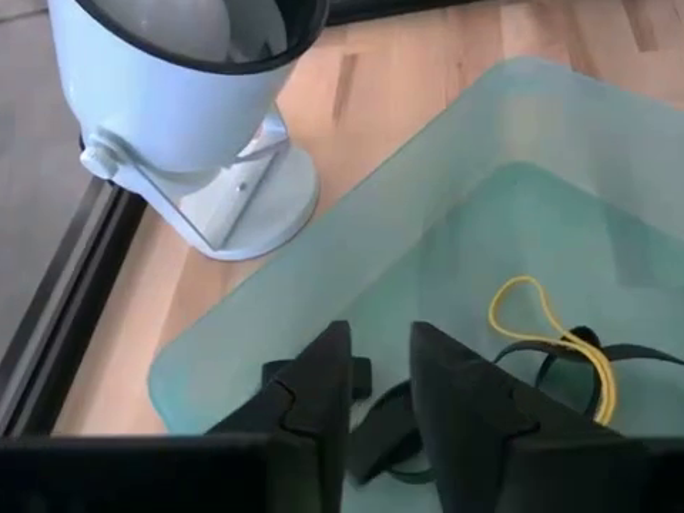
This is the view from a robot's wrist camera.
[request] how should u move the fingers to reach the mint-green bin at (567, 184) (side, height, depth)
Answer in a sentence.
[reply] Relative to the gripper's fingertips, the mint-green bin is positioned 0.125 m to the right, 0.005 m up and 0.175 m forward.
